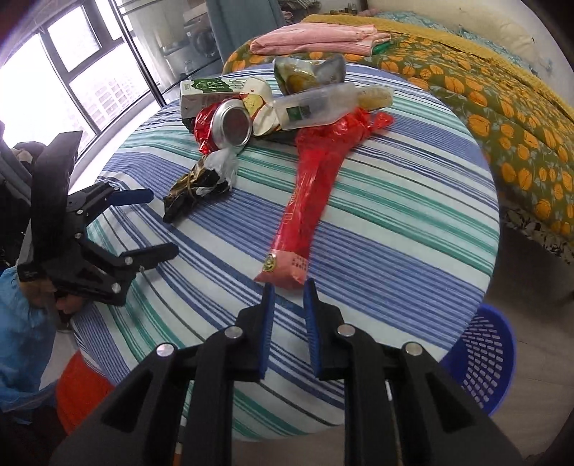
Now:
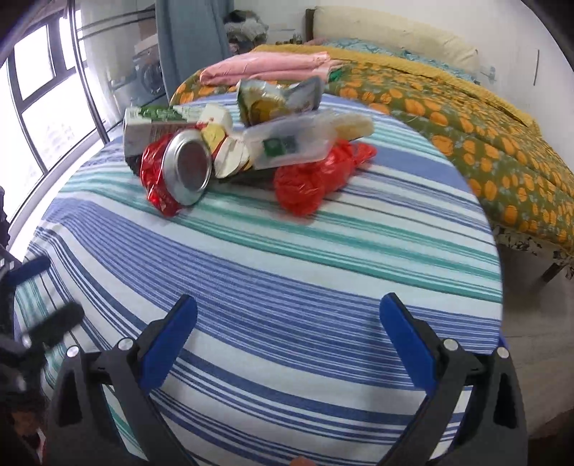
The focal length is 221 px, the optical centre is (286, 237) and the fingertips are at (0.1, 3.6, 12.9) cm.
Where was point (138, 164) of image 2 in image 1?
[193, 124]
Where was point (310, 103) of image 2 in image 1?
[336, 77]
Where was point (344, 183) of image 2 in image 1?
[356, 145]
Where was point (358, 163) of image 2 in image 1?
[373, 129]
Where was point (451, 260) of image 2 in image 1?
[441, 220]
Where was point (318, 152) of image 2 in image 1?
[331, 118]
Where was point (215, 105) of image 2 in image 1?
[256, 78]
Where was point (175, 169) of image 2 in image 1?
[221, 129]
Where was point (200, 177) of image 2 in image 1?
[241, 135]
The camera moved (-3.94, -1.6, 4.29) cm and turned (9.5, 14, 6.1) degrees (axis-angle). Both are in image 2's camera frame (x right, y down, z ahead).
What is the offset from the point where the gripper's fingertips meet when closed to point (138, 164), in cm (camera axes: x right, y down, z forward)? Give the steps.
Same point in image 1: (193, 124)
Lens distortion: too large to triangulate
Depth ≈ 18.9 cm
Right of the camera ≈ -15.9 cm
Down from the camera ≈ -7.8 cm
From the fingertips = (right, down, depth) - fingertips = (-15.9, -7.8, 18.9) - (0.1, 3.6, 12.9) = (-16.0, -11.4, 6.0) cm
Would the fingertips close on that exact spot? no
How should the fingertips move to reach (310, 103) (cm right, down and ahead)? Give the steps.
Same point in image 1: (336, 77)
Lens distortion: too large to triangulate
Depth ≈ 19.8 cm
Right of the camera ≈ 2.4 cm
Down from the camera ≈ -13.9 cm
From the fingertips = (right, down, depth) - fingertips = (2.4, -13.9, 19.8) - (0.1, 3.6, 12.9) = (2.3, -17.5, 6.9) cm
Would the fingertips close on that exact spot? no
